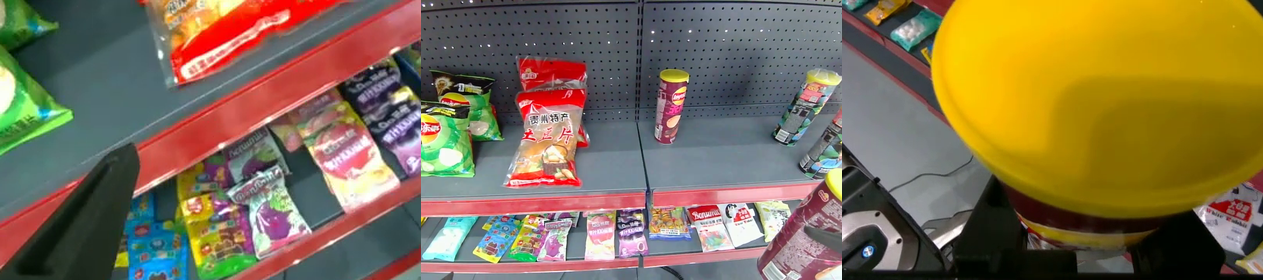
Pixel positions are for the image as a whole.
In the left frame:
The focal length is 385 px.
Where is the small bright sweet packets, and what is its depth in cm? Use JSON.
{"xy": [272, 193], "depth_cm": 69.4}
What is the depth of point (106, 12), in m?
0.422
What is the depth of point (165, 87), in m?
0.341
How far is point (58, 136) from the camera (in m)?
0.351
